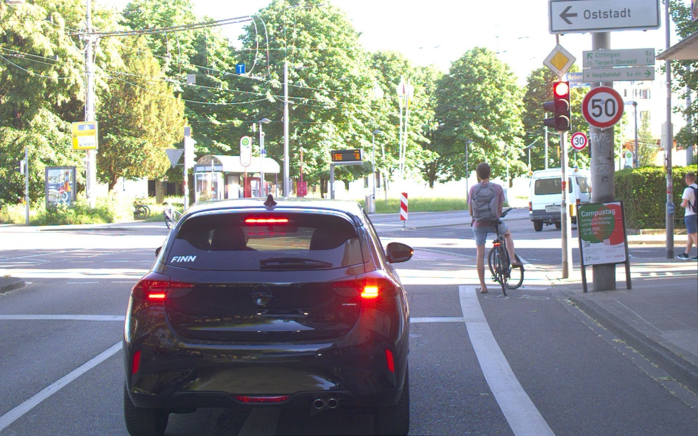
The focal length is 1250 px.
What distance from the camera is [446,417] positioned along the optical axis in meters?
8.35

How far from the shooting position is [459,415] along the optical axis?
8486 millimetres

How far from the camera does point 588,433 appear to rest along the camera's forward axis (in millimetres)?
7880

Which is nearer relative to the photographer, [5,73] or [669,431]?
[669,431]

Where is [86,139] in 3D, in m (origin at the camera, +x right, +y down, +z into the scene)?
(-11.72, -3.32, 56.11)

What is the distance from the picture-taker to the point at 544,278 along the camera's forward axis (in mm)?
21241

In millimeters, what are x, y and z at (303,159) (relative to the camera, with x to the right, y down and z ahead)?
(-2673, -3298, 76246)

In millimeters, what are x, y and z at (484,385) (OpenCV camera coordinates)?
(1076, 1331, 9697)

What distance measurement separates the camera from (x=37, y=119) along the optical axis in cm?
6195

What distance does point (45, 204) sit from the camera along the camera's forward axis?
203ft

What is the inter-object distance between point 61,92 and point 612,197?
100 ft

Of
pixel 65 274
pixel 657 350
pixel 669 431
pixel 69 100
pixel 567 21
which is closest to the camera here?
pixel 669 431

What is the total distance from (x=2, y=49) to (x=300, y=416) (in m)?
54.0

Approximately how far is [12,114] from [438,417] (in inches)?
2177

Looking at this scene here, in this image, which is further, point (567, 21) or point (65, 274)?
point (65, 274)

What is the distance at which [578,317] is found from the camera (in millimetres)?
14747

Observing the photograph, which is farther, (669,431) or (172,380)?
(669,431)

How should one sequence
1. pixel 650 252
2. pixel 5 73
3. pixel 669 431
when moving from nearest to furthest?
pixel 669 431
pixel 650 252
pixel 5 73

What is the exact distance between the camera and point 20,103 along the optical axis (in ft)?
197

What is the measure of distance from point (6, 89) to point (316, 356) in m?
57.9

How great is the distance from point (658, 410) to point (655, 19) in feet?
32.0

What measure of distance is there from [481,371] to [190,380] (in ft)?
12.9

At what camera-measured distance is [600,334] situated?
42.6 ft
